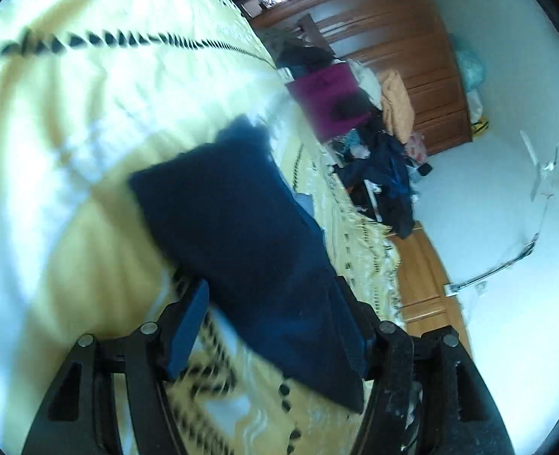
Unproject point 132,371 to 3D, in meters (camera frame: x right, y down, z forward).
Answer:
(-0.046, 0.046, 0.053)

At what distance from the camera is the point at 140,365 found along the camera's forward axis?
5.7 centimetres

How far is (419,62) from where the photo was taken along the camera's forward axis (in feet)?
4.899

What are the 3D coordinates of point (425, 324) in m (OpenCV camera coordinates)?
(0.787, 0.515, 0.994)

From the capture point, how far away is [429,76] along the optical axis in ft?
5.090

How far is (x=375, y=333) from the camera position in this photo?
2.96 inches

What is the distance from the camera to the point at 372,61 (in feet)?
5.254

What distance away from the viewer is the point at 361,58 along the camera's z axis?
1.603m

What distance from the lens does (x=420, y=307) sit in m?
1.079

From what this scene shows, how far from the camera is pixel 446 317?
94.7 centimetres

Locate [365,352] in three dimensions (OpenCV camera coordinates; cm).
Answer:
(3.0, 4.4, 7.0)

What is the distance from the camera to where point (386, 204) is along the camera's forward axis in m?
1.593
